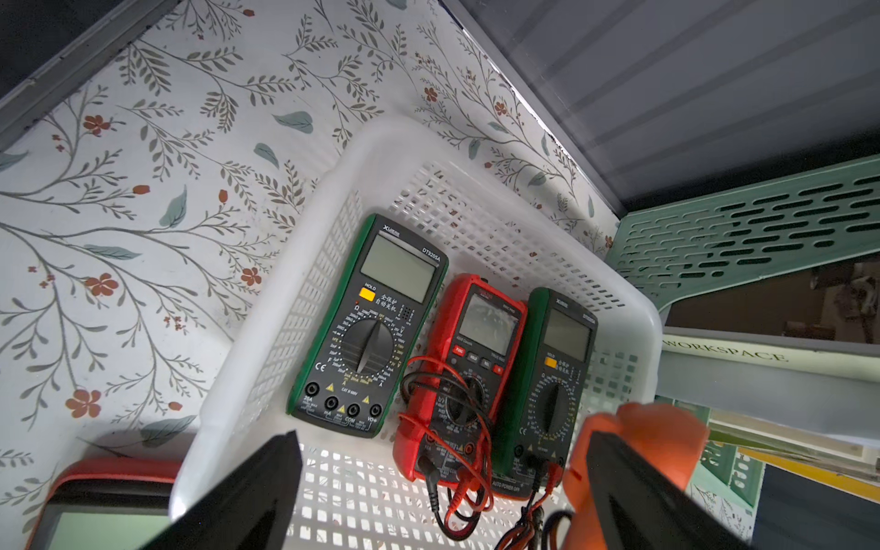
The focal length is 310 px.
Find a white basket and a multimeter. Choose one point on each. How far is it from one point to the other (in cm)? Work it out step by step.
White basket: at (401, 174), depth ≈ 24.1 cm
Multimeter: at (343, 392), depth ≈ 25.0 cm
Gap in the image plane ≈ 17.0 cm
Depth gap = 25.0 − 24.1 = 0.9 cm
Total distance = √(gap in the image plane² + depth gap²) = √(17.0² + 0.9²) = 17.0 cm
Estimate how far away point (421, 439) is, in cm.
25.1
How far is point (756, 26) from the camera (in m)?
0.269
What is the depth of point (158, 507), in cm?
19.8
